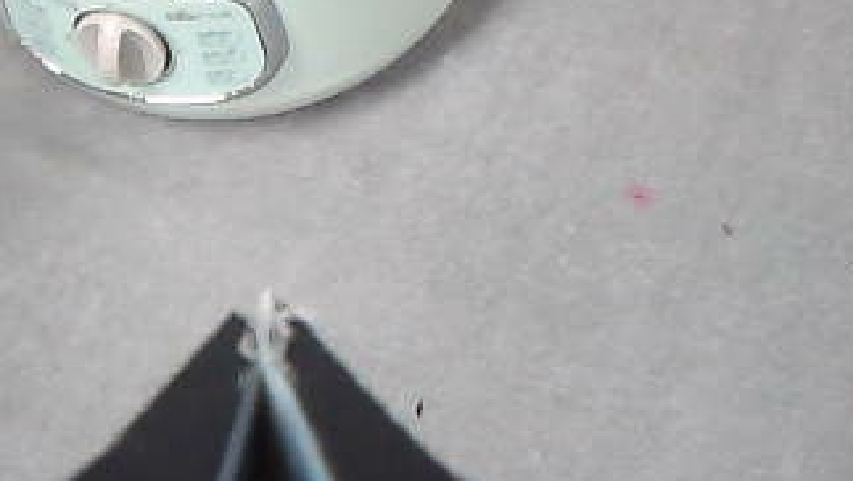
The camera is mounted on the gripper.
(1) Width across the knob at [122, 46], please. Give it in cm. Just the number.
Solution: 4.1
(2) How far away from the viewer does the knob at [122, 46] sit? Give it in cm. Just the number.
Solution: 46.7
